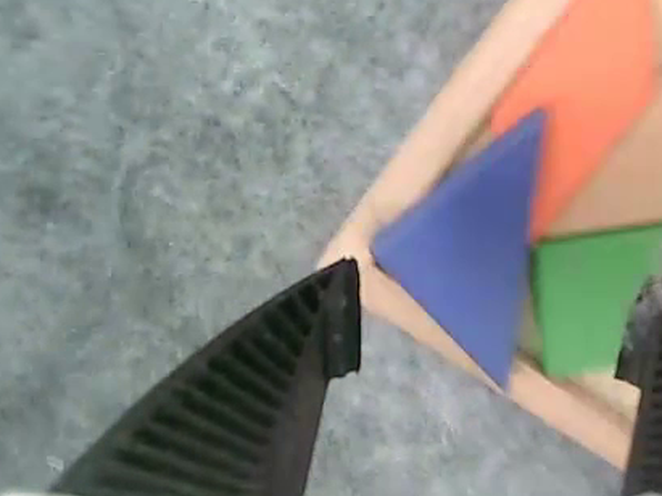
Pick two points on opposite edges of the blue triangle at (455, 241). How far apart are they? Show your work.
Real size ≈ 3.3 cm
Opposite edges: (378, 234), (527, 249)
Size in pixels = sqrt((527 - 378)^2 + (249 - 234)^2) = 150 px
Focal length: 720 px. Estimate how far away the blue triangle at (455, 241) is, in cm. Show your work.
Distance = focal length * real size / size in pixels = 720 * 3.3 / 150 = 15.8 cm
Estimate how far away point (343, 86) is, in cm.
16.4
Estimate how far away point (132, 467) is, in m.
0.081
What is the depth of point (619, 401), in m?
0.185
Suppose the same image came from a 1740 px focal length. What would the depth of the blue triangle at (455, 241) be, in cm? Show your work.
Distance = focal length * real size / size in pixels = 1740 * 3.3 / 150 = 38.3 cm
